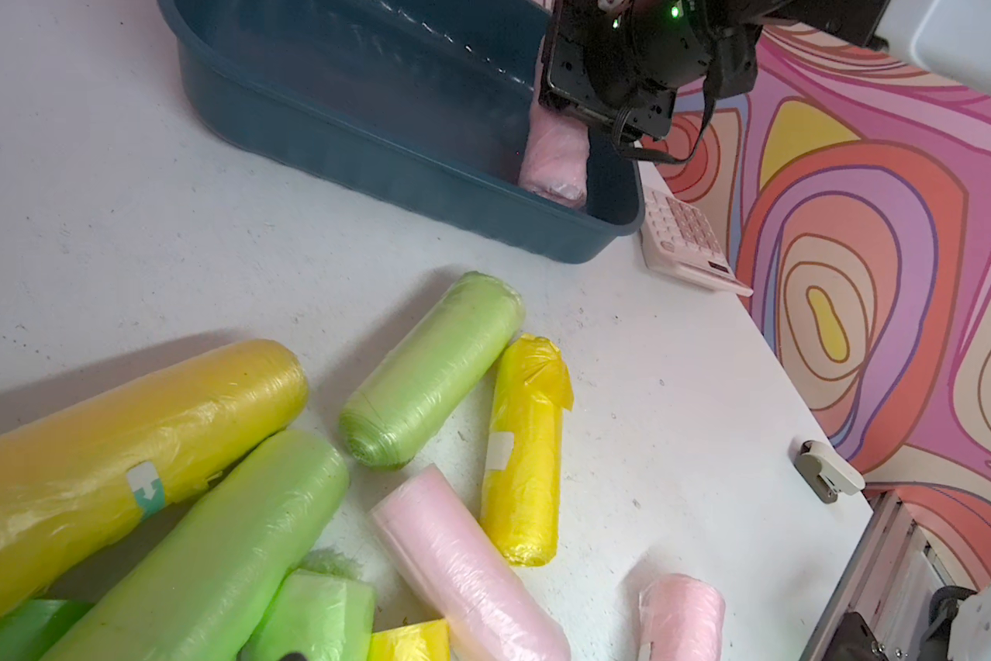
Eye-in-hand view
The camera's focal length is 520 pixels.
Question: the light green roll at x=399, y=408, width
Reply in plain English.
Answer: 4.9 centimeters, roughly.

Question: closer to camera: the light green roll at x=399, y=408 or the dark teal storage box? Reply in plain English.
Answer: The light green roll, I think.

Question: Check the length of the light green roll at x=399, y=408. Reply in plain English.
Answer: It comes to about 14.8 centimeters.

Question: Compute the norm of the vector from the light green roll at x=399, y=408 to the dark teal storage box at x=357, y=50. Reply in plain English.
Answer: About 33.1 centimeters, straight-line.

